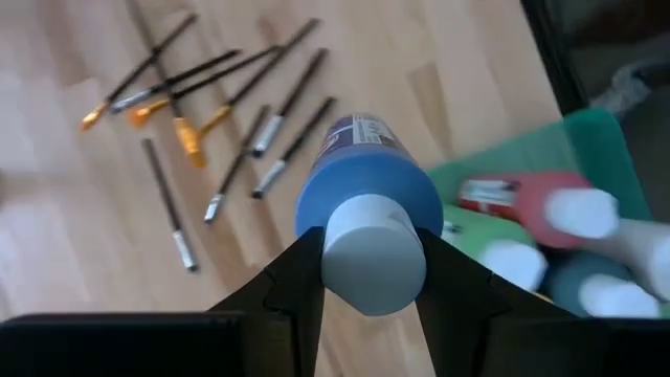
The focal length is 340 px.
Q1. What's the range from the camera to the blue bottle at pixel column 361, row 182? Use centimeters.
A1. 10.7 centimeters.

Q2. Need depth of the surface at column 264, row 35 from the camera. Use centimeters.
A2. 35.3 centimeters.

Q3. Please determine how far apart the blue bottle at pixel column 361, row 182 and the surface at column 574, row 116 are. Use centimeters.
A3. 27.4 centimeters.

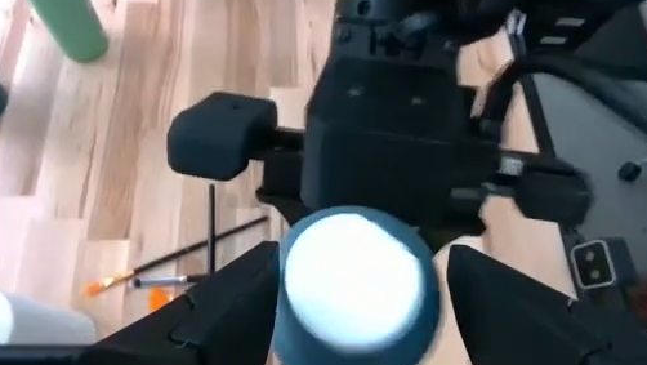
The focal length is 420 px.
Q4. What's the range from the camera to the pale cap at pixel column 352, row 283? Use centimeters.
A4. 8.2 centimeters.

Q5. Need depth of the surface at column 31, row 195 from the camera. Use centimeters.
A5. 39.5 centimeters.

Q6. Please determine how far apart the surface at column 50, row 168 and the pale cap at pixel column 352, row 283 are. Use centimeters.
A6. 42.5 centimeters.

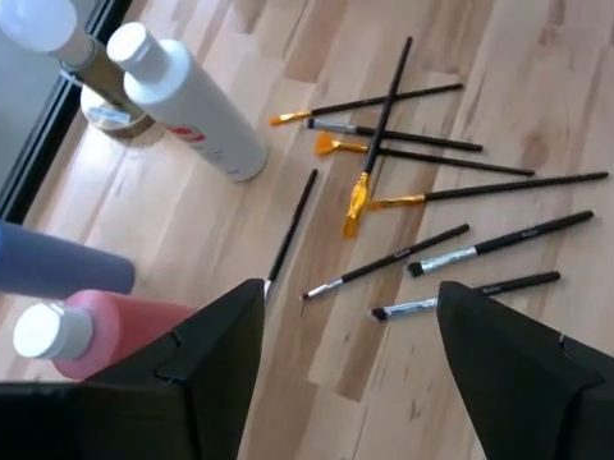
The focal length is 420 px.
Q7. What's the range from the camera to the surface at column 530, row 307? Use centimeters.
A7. 28.6 centimeters.

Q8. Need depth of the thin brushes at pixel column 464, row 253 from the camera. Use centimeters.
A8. 30.3 centimeters.

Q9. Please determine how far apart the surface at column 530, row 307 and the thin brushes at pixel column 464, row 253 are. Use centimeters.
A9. 5.7 centimeters.

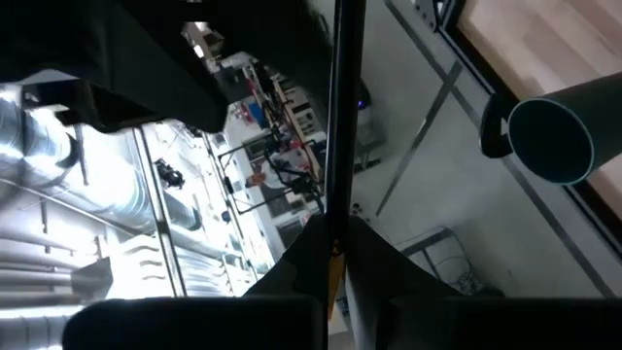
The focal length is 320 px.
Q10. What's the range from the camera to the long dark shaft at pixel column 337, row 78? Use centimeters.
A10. 8.1 centimeters.

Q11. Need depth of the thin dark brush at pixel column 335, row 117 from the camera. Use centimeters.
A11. 8.4 centimeters.

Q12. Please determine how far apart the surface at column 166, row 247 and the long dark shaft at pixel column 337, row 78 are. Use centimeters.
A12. 366.1 centimeters.

